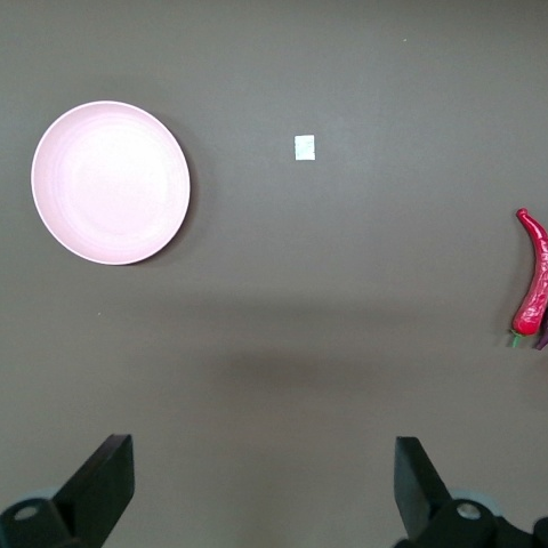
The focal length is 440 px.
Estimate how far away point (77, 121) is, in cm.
54.5
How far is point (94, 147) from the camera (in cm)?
55.8
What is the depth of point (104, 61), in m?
0.55
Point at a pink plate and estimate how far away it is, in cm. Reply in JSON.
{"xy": [111, 188], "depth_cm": 56.6}
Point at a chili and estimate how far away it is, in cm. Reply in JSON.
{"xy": [526, 320], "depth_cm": 54.9}
